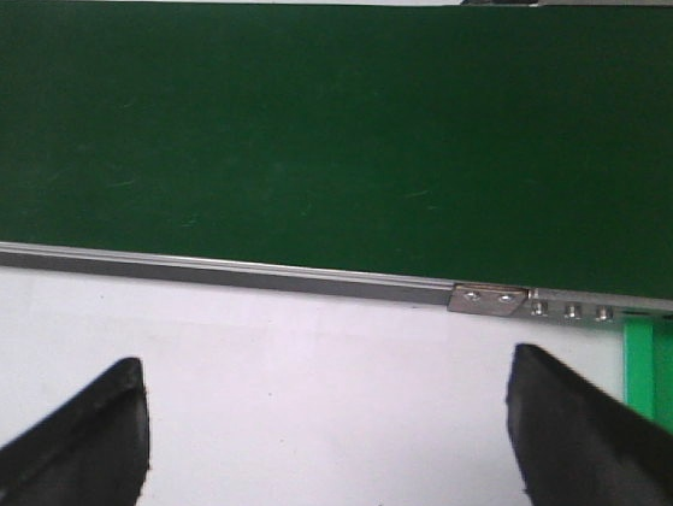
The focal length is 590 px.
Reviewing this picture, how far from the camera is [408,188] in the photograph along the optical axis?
0.974ft

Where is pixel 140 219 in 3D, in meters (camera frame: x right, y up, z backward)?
(-0.103, 0.017, -0.308)

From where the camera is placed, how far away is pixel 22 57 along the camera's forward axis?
33.7cm

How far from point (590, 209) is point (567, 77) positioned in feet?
0.227

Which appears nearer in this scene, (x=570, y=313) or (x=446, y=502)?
(x=570, y=313)

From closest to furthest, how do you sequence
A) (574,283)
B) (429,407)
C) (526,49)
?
(574,283), (526,49), (429,407)

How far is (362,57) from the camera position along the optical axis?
12.42 inches

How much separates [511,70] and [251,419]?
239 mm

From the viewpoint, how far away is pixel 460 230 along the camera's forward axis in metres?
0.289

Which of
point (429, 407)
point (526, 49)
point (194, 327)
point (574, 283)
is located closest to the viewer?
point (574, 283)

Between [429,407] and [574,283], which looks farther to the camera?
[429,407]

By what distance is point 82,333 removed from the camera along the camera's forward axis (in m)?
0.371

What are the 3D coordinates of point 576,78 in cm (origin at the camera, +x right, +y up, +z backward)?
(12.0, 8.7, -30.0)

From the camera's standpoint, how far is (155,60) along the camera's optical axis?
32.7 cm

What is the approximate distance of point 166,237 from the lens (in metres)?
0.304

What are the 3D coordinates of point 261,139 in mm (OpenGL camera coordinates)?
(-39, 60, -311)

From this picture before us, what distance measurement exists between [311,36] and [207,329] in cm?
18.2

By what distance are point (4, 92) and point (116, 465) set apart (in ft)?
1.010

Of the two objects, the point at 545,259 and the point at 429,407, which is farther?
the point at 429,407

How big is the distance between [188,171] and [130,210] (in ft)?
0.119

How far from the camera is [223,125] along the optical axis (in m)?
0.314

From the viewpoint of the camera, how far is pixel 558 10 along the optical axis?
12.18 inches

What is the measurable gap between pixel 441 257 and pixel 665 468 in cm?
21.5
